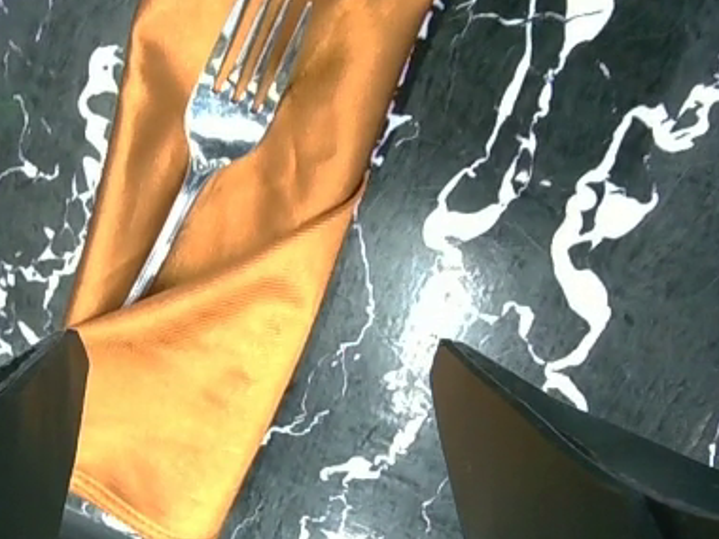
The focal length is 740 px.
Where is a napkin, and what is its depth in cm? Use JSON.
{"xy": [195, 364], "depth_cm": 26.6}
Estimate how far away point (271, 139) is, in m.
0.239
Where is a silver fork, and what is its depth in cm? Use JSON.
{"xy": [224, 123], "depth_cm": 24.2}
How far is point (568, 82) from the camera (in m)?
0.219
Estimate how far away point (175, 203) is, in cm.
25.4
